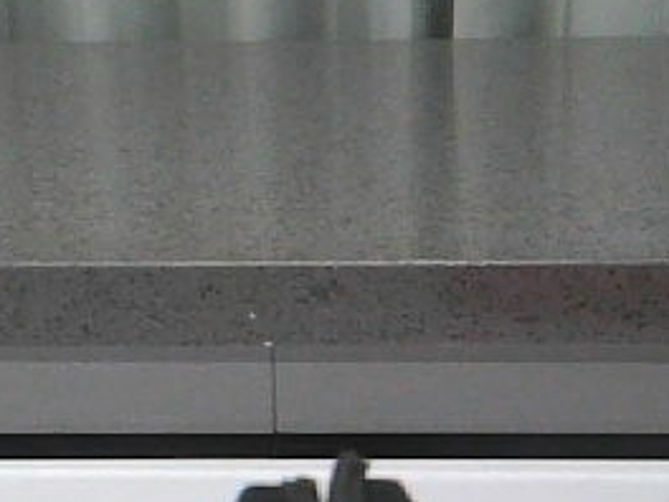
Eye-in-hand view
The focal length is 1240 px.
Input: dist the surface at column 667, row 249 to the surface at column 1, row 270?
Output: 29.5 centimeters.
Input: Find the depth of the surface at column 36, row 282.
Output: 55.0 centimeters.
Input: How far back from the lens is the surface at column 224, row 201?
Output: 63.9 centimeters.
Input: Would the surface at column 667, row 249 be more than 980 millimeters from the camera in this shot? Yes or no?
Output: No.
